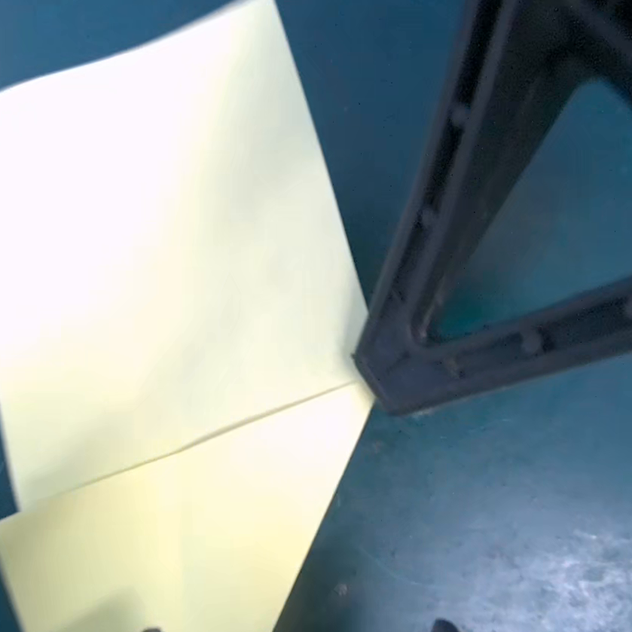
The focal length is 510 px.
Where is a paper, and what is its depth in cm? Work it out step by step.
Pixel: (169, 295)
Edge pixels: (73, 69), (216, 432)
Size in the image = sqrt((216 - 73)^2 + (432 - 69)^2) = 390 px
Physical size ≈ 12.6 cm
Distance = focal length * physical size / size in the image = 510 * 12.6 / 390 = 16.5 cm
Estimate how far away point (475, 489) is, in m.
0.131
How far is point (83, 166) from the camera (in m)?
0.163
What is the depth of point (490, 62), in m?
0.062
